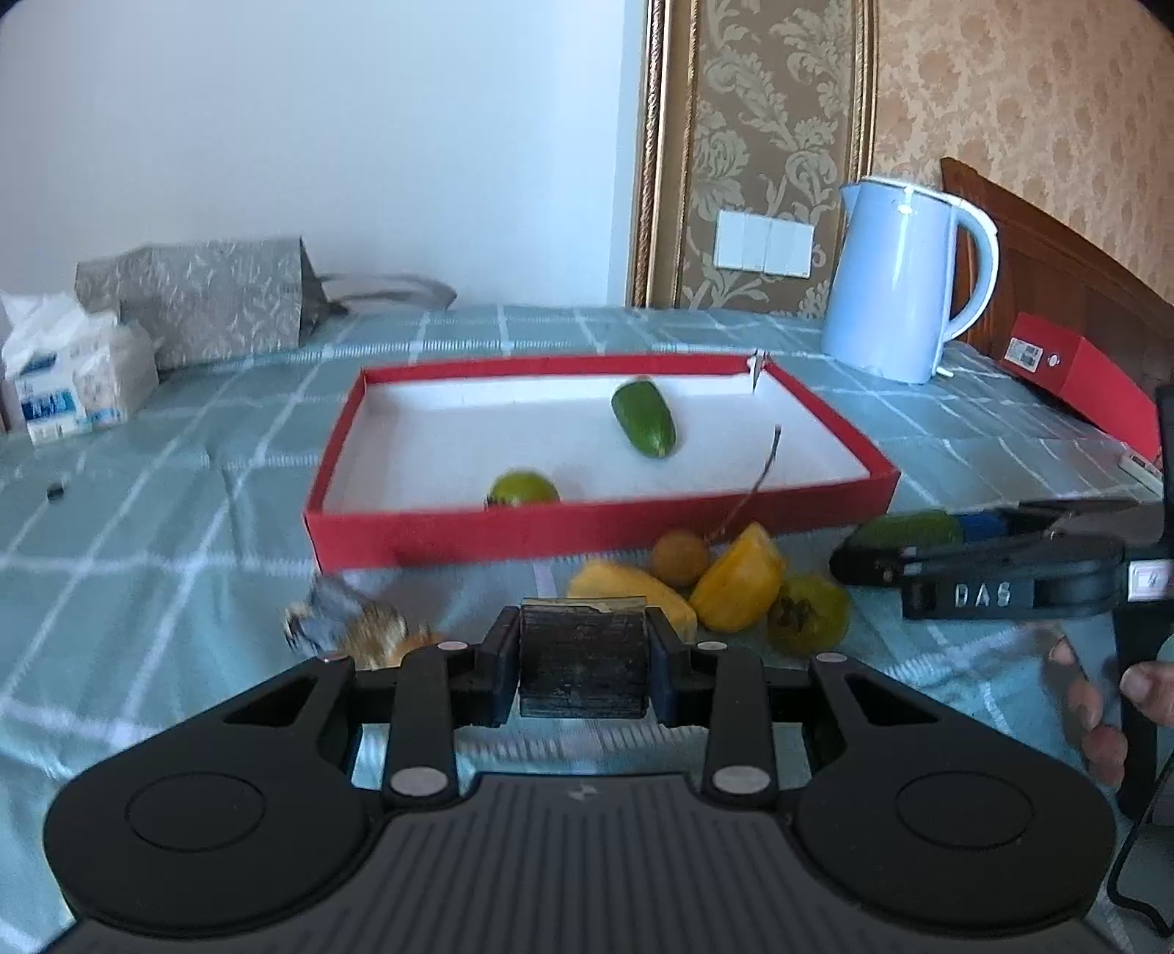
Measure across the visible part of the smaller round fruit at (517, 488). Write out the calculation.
Physical size ≈ 2.9 cm
Endpoints: (491, 488), (555, 488)
Apparent size = 555 - 491 = 64 px
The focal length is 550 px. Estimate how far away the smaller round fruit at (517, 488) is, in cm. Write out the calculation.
Depth = focal length × physical size / apparent size = 550 × 2.9 / 64 = 24.9 cm
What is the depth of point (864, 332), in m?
0.549
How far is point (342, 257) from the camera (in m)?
0.722
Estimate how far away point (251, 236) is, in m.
0.664
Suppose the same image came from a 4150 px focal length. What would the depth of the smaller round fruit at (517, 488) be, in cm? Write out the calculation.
Depth = focal length × physical size / apparent size = 4150 × 2.9 / 64 = 188.0 cm
